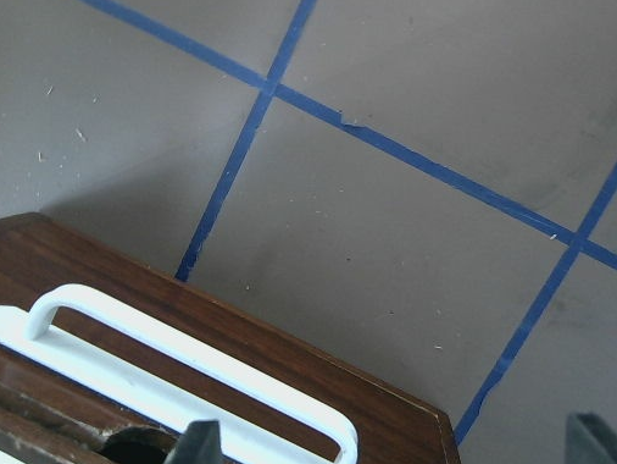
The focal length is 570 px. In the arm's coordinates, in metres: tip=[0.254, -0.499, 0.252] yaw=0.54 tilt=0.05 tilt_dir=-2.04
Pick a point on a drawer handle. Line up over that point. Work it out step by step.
Drawer handle: pixel (29, 333)
Where the gripper would land: (382, 256)
Error right in the picture ≈ -0.162 m
Error up in the picture ≈ -0.002 m
Picture right, in the arm's axes = (cos(yaw), sin(yaw)) = (cos(0.54), sin(0.54)) = (0.858, 0.514)
Picture up, in the arm's axes = (-sin(yaw), cos(yaw)) = (-0.514, 0.858)
Move = error right · picture right + error up · picture up = -0.162 · (0.858, 0.514) + (-0.002) · (-0.514, 0.858) = (-0.138, -0.085) m
Target = tip + move = (0.254, -0.499) + (-0.138, -0.085) = (0.116, -0.584) m
Length of the move = √((-0.138)² + (-0.085)²) = 0.162 m
Lined up before moving (within 0.02 m)? 0.162 ≥ 0.02, so no
